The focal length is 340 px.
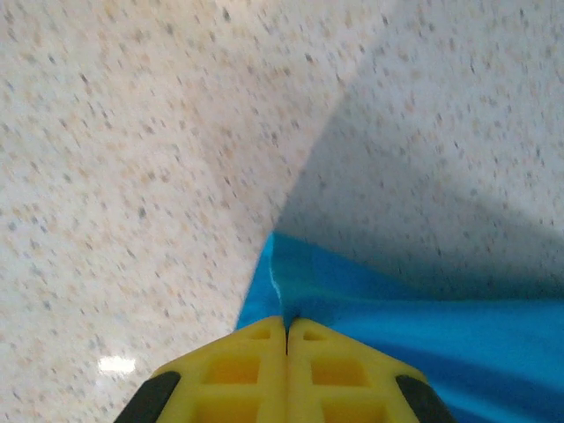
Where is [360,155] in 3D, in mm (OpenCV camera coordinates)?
(43, -30, 187)

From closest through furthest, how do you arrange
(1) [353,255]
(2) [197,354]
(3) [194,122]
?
(2) [197,354] → (3) [194,122] → (1) [353,255]

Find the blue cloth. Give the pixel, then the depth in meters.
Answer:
(423,326), 0.196 meters

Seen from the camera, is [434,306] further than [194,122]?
Yes

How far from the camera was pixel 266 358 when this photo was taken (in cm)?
6.8

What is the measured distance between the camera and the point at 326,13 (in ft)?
0.559

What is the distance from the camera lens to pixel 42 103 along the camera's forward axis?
15.9cm

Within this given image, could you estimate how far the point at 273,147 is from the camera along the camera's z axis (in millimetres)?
179

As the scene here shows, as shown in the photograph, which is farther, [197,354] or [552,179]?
[552,179]

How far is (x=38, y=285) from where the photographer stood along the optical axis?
17.3cm

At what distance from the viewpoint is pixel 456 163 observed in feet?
0.642

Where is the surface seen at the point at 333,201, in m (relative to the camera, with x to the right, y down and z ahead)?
(0.028, -0.005, 0.189)

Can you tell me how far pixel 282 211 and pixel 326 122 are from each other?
53mm

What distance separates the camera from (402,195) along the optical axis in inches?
7.66

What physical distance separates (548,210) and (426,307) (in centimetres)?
10.1

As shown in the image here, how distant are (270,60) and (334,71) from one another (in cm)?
3.4

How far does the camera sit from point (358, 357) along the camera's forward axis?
0.069 metres

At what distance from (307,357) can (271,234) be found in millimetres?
120
